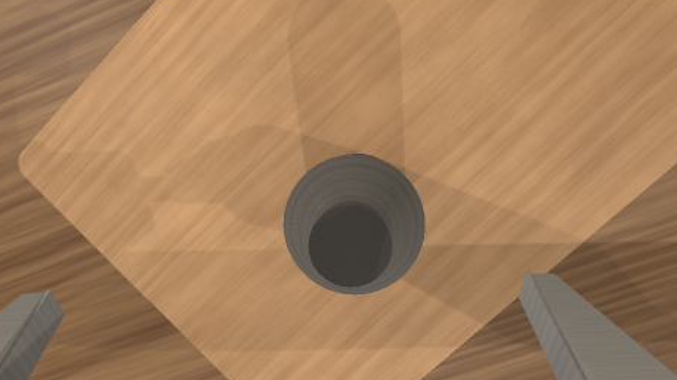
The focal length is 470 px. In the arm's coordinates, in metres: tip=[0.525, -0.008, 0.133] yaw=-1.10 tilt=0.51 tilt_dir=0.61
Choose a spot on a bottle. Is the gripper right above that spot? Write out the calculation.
Bottle: pixel (354, 228)
Where the gripper would land: (317, 242)
Gap right in the picture: about 0.013 m
Gap up in the picture: about 0.005 m
Picture right, in the arm's axes = (cos(yaw), sin(yaw)) = (cos(-1.10), sin(-1.10)) = (0.454, -0.891)
Picture up, in the arm's axes = (-sin(yaw), cos(yaw)) = (0.891, 0.454)
Move = gap right * picture right + gap up * picture up = 0.013 * (0.454, -0.891) + 0.005 * (0.891, 0.454) = (0.010, -0.009) m
New position = tip + move = (0.525, -0.008) + (0.010, -0.009) = (0.535, -0.017) m
Length of the move = sqrt(0.010^2 + (-0.009)^2) = 0.013 m
Lined up (within 0.02 m)? 0.013 < 0.02, so yes
